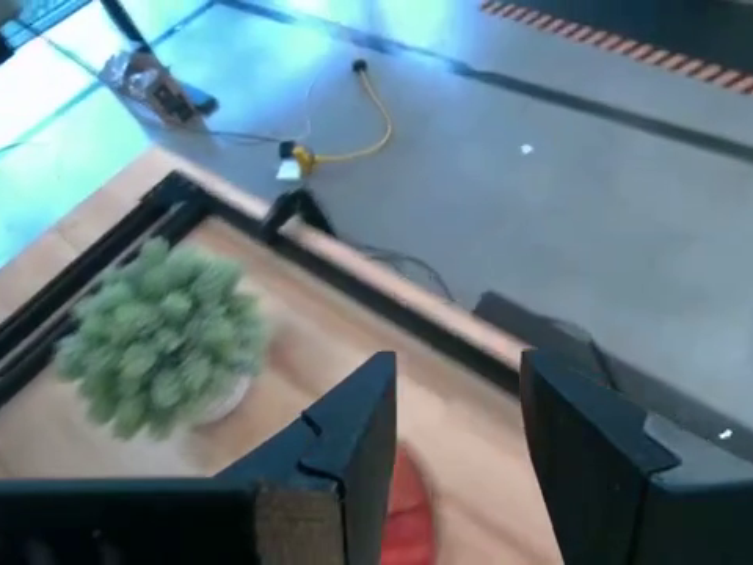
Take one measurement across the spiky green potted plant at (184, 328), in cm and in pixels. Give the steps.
Real span: about 13.2 cm
Edges: (87, 401), (237, 290)
Apparent span = sqrt((237 - 87)^2 + (401 - 290)^2) = 187 px
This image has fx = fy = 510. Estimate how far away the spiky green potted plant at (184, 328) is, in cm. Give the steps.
Depth = focal length * real span / apparent span = 510 * 13.2 / 187 = 36.0 cm
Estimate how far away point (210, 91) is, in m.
2.30
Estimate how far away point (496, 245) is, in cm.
155.1
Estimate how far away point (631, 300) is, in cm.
137.0
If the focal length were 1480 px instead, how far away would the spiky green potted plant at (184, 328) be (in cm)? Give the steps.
Depth = focal length * real span / apparent span = 1480 * 13.2 / 187 = 104.5 cm
